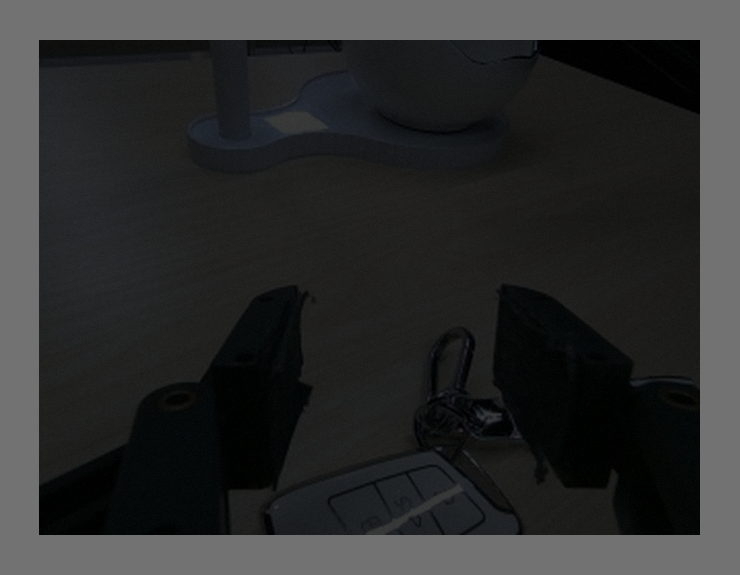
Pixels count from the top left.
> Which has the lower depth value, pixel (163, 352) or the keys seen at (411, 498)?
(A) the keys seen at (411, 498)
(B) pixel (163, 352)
(A)
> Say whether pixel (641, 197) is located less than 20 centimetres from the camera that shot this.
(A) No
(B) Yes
(A)
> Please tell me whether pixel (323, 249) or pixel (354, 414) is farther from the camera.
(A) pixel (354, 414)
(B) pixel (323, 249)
(B)
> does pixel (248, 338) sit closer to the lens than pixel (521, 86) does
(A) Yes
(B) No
(A)
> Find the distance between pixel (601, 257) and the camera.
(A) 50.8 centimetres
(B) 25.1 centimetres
(B)
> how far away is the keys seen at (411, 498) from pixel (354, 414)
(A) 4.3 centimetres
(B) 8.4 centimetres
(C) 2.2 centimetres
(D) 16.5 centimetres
(A)
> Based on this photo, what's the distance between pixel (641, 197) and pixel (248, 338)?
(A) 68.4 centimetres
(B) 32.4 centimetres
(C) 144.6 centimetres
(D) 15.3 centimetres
(B)
